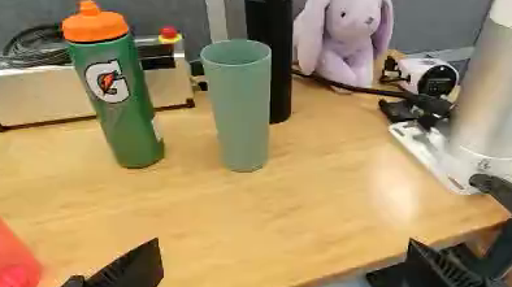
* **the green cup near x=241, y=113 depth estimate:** 39.2 centimeters.
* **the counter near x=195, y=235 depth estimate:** 37.5 centimeters.
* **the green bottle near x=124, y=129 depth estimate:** 42.2 centimeters.
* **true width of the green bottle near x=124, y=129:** 7.0 centimeters.
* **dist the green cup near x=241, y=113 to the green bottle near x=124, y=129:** 16.6 centimeters.
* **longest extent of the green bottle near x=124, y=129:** 21.8 centimeters.
